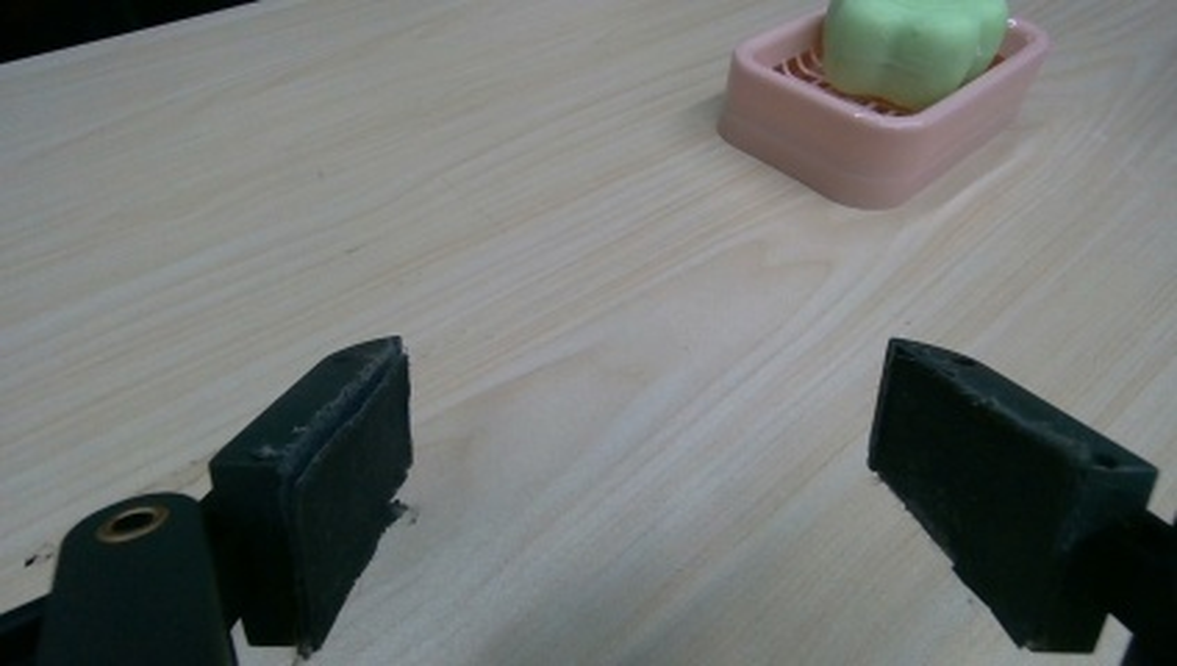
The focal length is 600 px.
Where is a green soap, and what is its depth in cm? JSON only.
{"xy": [909, 48], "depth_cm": 21.8}
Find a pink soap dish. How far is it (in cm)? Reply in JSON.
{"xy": [859, 148], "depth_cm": 21.2}
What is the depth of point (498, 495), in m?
0.154
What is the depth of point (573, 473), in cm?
15.7
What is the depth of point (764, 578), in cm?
13.9
